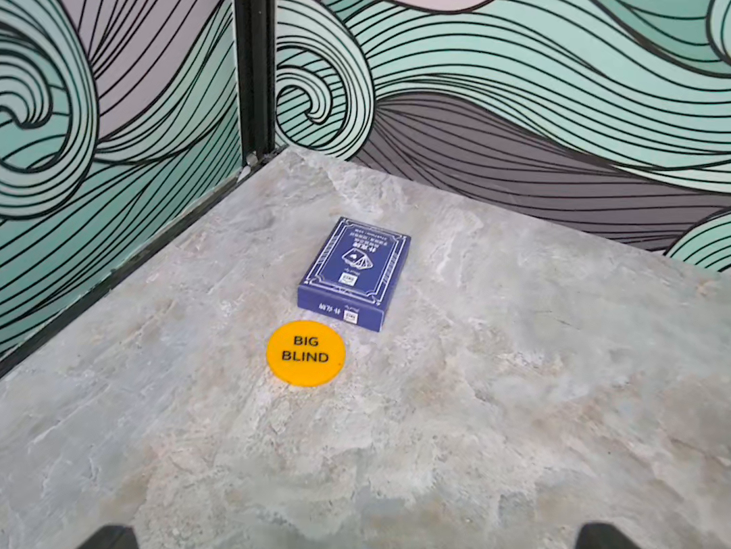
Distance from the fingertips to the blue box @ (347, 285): eight inches.
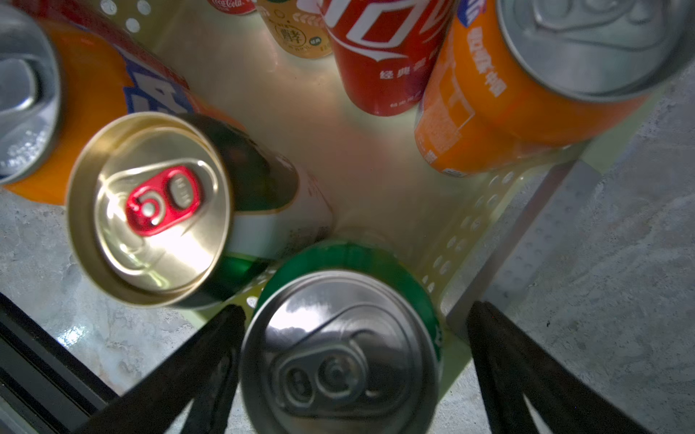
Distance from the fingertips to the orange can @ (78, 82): five inches.
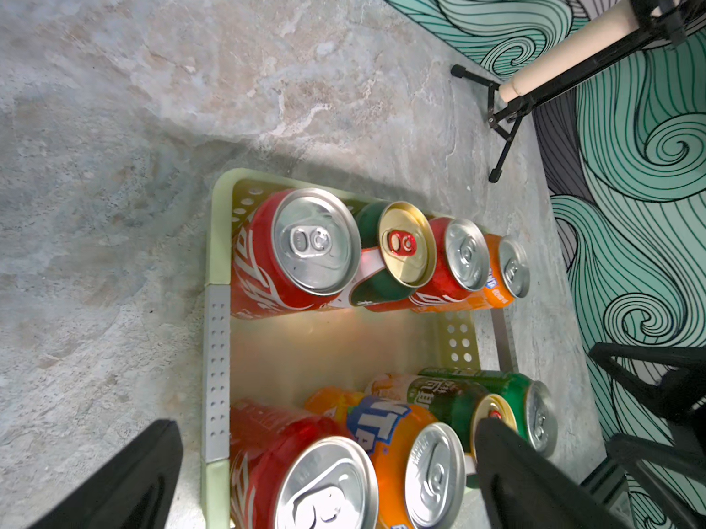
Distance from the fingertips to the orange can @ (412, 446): four inches.
